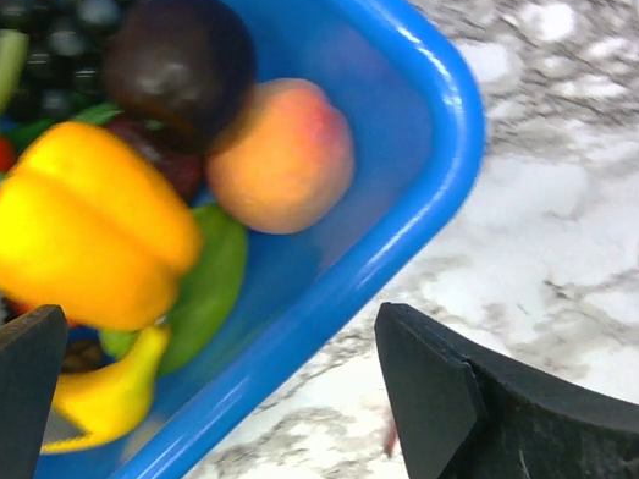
distance camera to the spot at (70, 221) ... 18.1cm
the spot at (70, 221) / the spot at (252, 463) distance ... 19.8cm
the spot at (519, 310) observed depth ... 32.1cm
